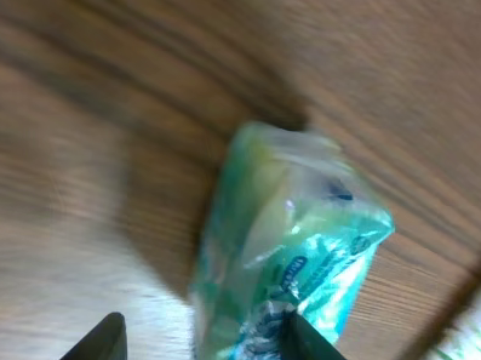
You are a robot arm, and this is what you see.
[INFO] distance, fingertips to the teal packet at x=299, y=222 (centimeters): 4
